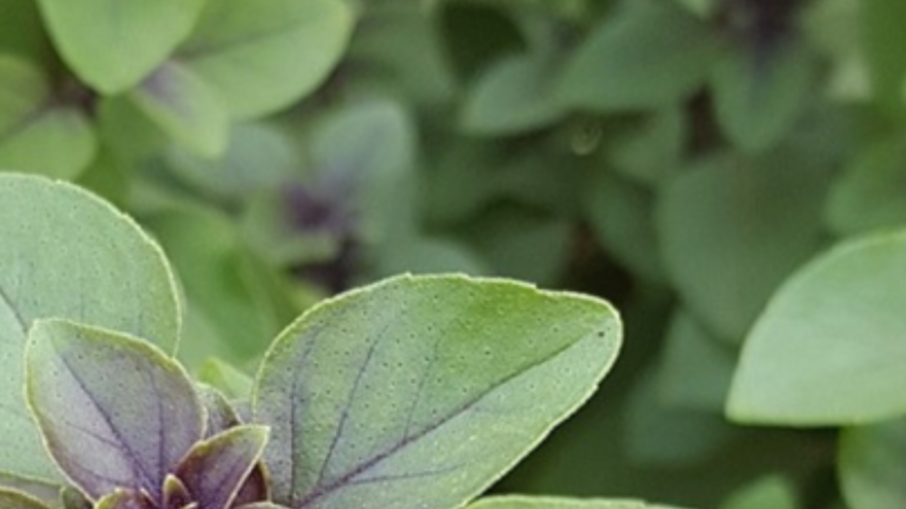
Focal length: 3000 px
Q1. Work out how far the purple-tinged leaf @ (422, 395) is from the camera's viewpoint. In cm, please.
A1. 27.8 cm

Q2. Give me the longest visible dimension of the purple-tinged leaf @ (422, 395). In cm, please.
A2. 3.5 cm

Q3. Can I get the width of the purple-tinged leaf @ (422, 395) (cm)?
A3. 2.1 cm

